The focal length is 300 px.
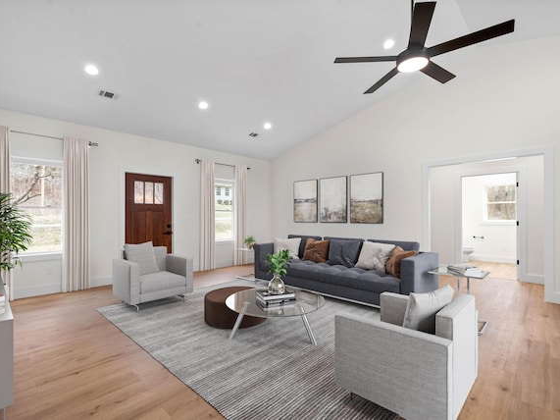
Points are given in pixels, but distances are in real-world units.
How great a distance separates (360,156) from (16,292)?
253 inches

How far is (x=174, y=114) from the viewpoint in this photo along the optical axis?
5.26m

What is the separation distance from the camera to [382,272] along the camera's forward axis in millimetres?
4273

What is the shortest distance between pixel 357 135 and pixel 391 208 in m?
1.72

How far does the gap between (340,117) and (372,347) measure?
5398mm

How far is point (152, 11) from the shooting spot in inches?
126

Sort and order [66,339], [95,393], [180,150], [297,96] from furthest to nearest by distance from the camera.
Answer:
[180,150] → [297,96] → [66,339] → [95,393]

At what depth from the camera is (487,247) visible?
7.96 meters

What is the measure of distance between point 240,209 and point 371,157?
3.32m

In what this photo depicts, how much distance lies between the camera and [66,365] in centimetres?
256

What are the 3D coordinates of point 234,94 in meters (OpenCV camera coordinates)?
(-0.76, -1.94, 5.00)

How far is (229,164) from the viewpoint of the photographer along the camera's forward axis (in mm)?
7240

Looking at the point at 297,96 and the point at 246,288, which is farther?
the point at 297,96

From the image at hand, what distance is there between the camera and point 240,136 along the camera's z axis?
21.4ft

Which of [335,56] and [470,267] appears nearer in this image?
[470,267]

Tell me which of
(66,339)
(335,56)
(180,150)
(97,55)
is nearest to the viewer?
(66,339)

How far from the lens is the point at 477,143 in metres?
4.91

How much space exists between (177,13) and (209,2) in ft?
1.27

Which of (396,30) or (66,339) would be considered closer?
(66,339)

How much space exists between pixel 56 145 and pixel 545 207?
7.60 metres

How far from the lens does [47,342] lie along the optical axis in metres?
3.00

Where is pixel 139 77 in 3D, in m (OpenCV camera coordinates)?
(-1.97, -1.87, 4.17)

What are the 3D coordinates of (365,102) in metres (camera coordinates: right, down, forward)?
(1.71, -2.15, 5.95)
